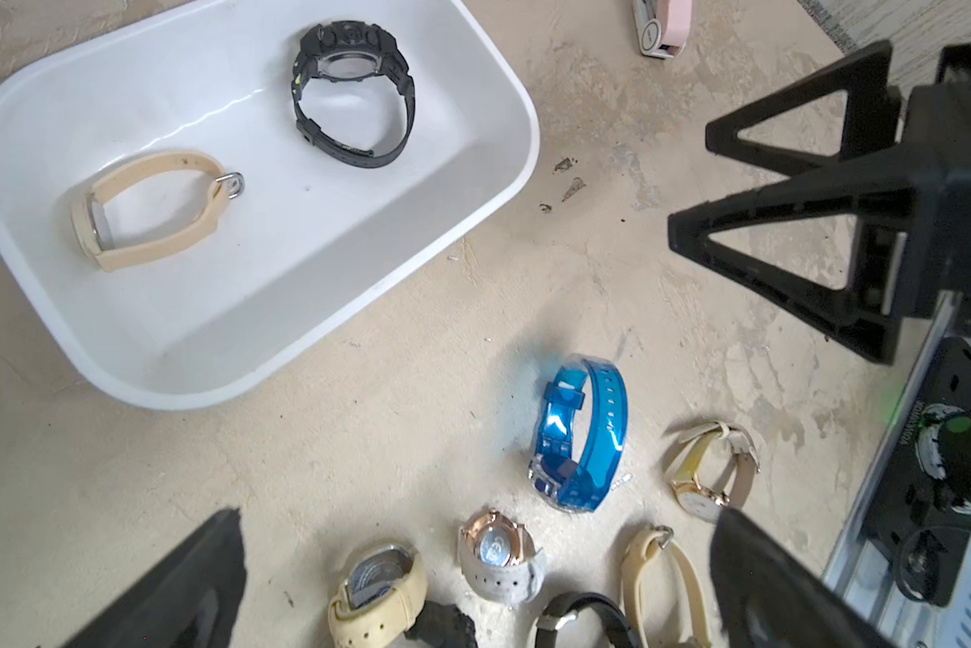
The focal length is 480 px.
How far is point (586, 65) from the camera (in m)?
0.375
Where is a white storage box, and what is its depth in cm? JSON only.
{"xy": [180, 329], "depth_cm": 24.5}
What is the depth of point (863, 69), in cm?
20.5
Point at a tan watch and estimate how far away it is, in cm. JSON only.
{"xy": [114, 258], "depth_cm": 22.4}
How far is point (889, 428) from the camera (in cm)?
35.8
